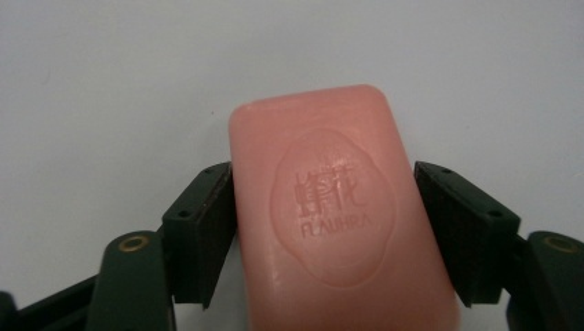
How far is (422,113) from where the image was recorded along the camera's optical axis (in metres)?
0.12

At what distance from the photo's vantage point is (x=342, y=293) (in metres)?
0.07

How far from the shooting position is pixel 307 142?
0.09 meters

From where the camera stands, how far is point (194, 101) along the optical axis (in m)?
0.13

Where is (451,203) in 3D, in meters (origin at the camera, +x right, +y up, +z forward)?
(0.040, -0.009, 0.075)

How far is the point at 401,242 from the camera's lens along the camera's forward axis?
0.07 meters

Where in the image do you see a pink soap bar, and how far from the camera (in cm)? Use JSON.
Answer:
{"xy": [331, 159], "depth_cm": 8.6}

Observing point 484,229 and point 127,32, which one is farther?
point 127,32

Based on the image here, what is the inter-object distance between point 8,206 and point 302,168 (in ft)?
0.38

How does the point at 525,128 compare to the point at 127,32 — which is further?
the point at 127,32

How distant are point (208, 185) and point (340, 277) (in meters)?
0.04

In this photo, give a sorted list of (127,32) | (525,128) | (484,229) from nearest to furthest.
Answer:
1. (484,229)
2. (525,128)
3. (127,32)

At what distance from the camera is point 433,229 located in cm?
8.1

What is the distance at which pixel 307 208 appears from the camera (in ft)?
0.27

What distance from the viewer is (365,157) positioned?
8.6 centimetres

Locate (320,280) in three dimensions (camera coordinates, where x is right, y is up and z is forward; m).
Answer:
(0.006, -0.025, 0.066)

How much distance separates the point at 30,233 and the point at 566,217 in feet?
0.63

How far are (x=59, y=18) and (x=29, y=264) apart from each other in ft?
0.40
